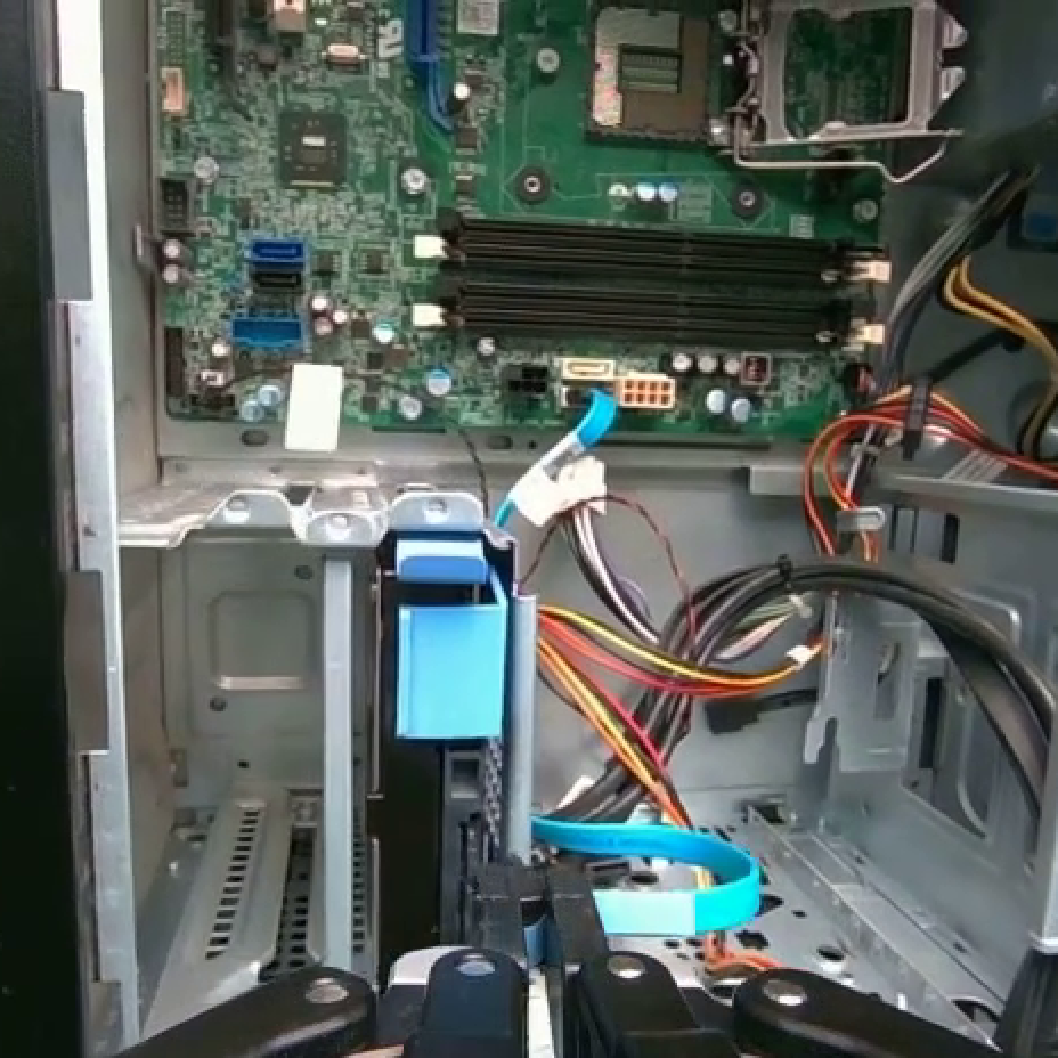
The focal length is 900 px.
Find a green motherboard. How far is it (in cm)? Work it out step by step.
Location: (479, 206)
Opposite edges: (158, 220), (876, 220)
Span in the image = 876 - 158 = 718 px
Real span ≈ 24.1 cm
Depth = focal length * real span / span in the image = 900 * 24.1 / 718 = 30.2 cm
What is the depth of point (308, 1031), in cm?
9.3
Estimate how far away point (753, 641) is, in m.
0.320
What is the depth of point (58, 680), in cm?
14.8
